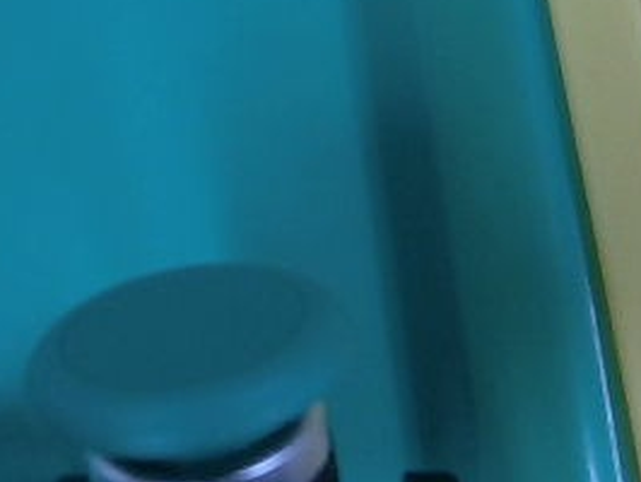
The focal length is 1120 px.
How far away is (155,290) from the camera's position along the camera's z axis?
0.531 ft

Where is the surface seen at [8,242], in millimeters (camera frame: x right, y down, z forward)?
(-59, 1, 210)

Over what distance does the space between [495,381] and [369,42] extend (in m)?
0.066

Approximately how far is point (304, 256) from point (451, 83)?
0.138 feet

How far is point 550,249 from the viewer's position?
0.633 ft

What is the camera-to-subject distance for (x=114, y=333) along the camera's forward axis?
150 millimetres

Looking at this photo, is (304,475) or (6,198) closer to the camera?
(304,475)

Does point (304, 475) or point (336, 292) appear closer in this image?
point (304, 475)

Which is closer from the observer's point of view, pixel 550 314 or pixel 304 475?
pixel 304 475

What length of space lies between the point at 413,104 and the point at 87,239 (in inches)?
2.63

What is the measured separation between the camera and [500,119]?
7.79 inches

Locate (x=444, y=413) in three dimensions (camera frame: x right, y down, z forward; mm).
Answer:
(22, 32, 216)

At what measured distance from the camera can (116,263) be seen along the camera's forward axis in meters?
0.212

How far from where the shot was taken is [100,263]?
21.1 centimetres

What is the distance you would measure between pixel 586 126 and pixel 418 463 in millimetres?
71

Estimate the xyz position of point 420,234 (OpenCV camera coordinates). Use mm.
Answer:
(18, -1, 215)

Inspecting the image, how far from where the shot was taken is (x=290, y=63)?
21.2 centimetres

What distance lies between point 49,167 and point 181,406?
0.091 metres

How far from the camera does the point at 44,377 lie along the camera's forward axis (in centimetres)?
14.3

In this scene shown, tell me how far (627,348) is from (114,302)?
0.084 metres

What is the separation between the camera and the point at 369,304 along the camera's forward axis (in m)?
0.215
